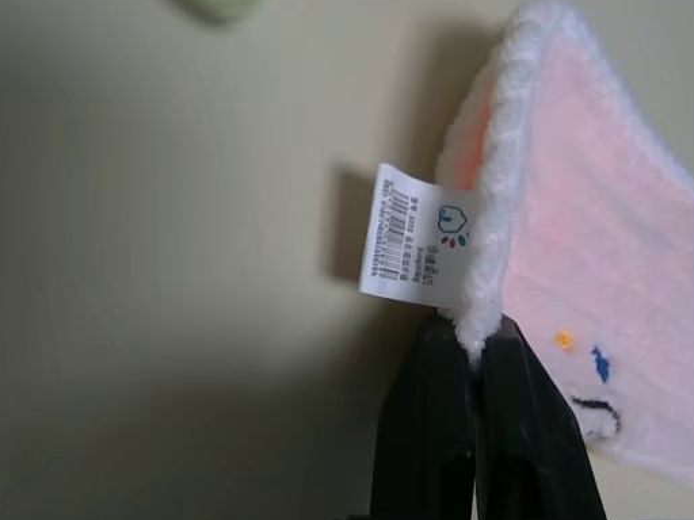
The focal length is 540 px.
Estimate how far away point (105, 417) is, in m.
0.091
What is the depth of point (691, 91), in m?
0.296
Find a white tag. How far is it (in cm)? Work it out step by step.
Position in the image: (419, 233)
Edge pixels: (407, 301), (428, 183)
Span in the image = sqrt((428 - 407)^2 + (301 - 183)^2) = 120 px
Physical span: about 2.7 cm
Depth = focal length * physical span / span in the image = 540 * 2.7 / 120 = 12.2 cm
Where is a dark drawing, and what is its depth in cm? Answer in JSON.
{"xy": [593, 409], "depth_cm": 16.8}
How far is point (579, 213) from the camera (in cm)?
17.3
